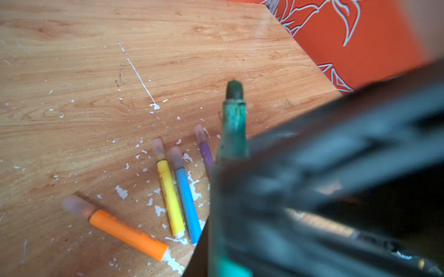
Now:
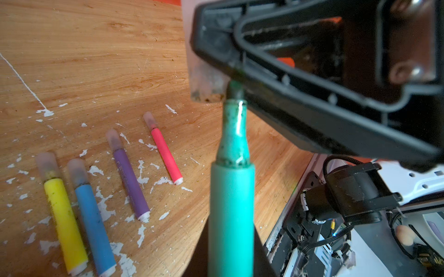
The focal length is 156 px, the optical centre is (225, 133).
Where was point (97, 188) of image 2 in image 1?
[188, 172]
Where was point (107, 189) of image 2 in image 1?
[195, 174]
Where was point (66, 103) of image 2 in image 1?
[167, 99]
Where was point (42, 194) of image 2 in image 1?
[155, 170]
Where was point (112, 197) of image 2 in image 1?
[198, 182]
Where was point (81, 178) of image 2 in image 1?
[179, 163]
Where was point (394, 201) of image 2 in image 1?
out of view
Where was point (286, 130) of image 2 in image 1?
moved
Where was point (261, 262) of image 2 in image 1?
moved
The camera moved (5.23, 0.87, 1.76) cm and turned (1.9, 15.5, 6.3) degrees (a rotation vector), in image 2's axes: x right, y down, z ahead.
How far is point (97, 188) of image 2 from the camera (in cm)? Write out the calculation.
In image 1: (188, 172)
Lens distortion: small
Without the rotation = (188, 172) rotated by (-1.9, -15.5, -6.3) degrees = (144, 189)
Parallax in x = 144 - 97 = 47 px
Pixels from centre = 144 - 225 = -81 px
Depth = (focal length × move right - pixels from centre × move ahead) / parallax = (156 × 5.23 - (-81) × 1.76) / 47 = (815.88 - (-142.56)) / 47 = 958.44 / 47 = 20.4 cm
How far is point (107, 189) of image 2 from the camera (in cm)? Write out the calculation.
In image 1: (195, 174)
Lens distortion: small
Without the rotation = (195, 174) rotated by (-1.9, -15.5, -6.3) degrees = (153, 190)
Parallax in x = 153 - 107 = 46 px
Pixels from centre = 153 - 225 = -72 px
Depth = (focal length × move right - pixels from centre × move ahead) / parallax = (156 × 5.23 - (-72) × 1.76) / 46 = (815.88 - (-126.72)) / 46 = 942.6 / 46 = 20.5 cm
